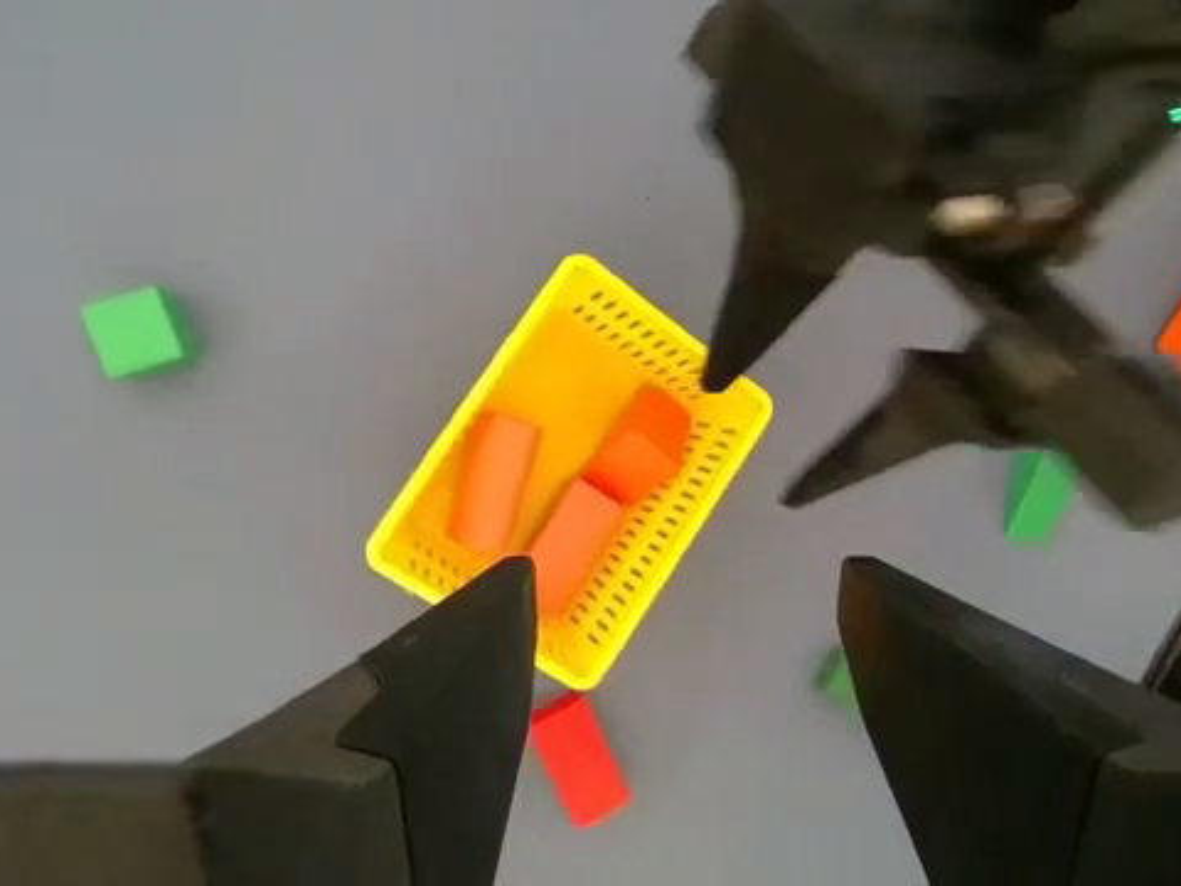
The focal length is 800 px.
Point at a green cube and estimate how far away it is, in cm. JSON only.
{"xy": [136, 331], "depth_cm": 31.5}
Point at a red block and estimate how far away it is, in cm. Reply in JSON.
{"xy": [569, 739], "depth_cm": 39.1}
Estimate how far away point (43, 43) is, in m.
0.33
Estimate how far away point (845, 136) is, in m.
0.15
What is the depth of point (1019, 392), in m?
0.18
